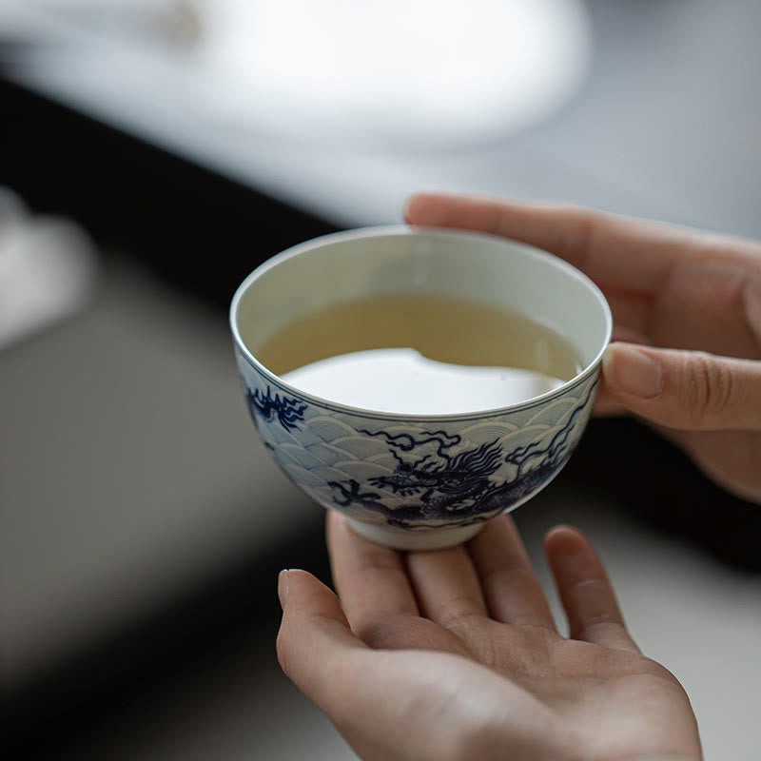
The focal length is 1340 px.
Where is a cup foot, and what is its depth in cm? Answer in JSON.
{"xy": [415, 536], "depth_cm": 29.2}
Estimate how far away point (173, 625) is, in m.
0.379
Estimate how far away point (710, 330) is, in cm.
35.7
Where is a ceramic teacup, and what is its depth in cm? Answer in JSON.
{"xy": [407, 441], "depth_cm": 25.3}
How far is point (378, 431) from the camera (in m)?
0.253
